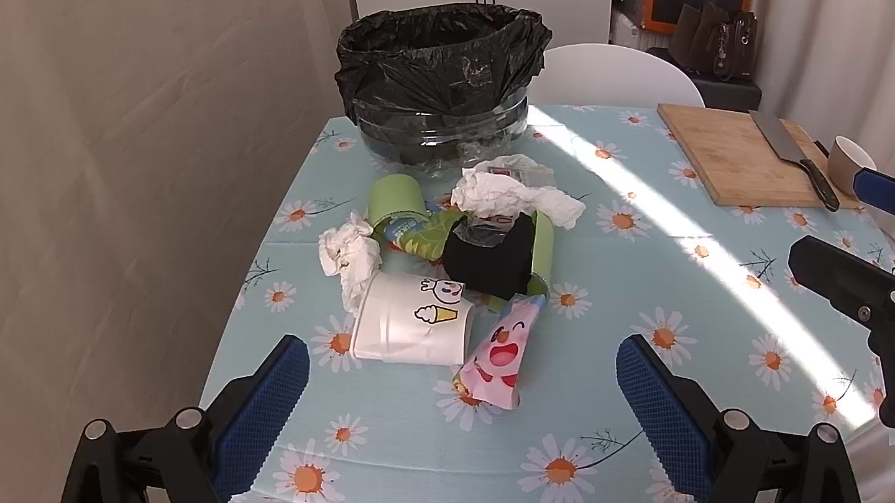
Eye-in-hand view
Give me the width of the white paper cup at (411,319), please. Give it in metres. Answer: Something like 0.087 metres.
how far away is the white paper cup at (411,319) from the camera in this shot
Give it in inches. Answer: About 10.8 inches.
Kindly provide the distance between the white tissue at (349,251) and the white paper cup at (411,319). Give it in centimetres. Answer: approx 13.4 centimetres
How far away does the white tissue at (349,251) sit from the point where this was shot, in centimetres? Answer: Close to 37.5 centimetres.
